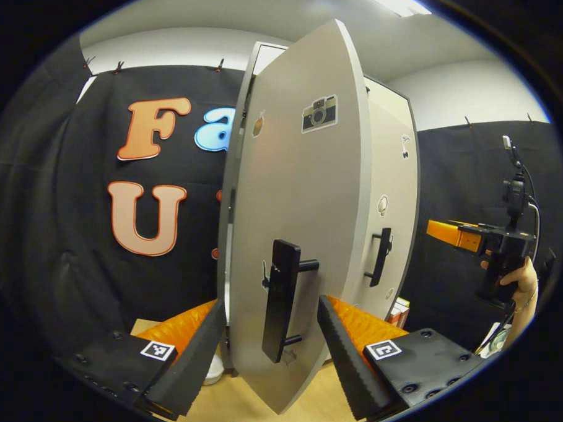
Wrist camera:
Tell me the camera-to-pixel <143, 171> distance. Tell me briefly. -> Close to 22.3 in.
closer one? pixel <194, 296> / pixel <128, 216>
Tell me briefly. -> It's pixel <128, 216>.
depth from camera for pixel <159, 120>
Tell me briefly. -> Close to 22.7 in.
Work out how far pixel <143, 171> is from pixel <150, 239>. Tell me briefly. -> Around 11.1 in.
